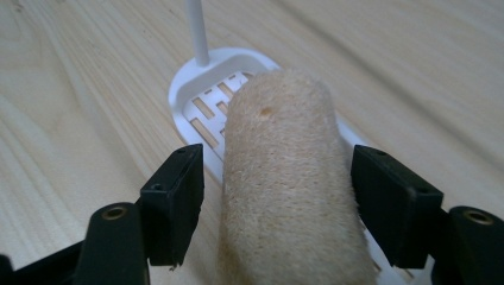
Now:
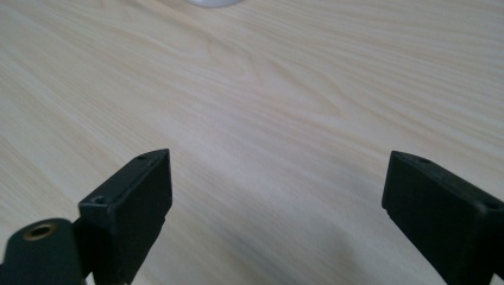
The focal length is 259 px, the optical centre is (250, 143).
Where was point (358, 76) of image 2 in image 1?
out of view
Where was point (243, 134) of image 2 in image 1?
out of view
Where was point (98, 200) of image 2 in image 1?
on the gripper
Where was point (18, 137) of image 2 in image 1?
out of view
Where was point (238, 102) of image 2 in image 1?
out of view
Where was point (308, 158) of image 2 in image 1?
out of view
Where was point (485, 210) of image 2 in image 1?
on the gripper
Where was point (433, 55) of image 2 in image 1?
out of view
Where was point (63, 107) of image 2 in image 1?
out of view
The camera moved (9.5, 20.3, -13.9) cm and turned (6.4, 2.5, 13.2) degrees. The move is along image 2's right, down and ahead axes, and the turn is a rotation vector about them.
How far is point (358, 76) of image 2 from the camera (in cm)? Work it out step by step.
Match in image 1: out of view, so can't triangulate
Estimated depth ≈ 17.9 cm
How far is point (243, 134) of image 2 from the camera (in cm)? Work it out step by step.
Match in image 1: out of view, so can't triangulate
Estimated depth ≈ 15.6 cm
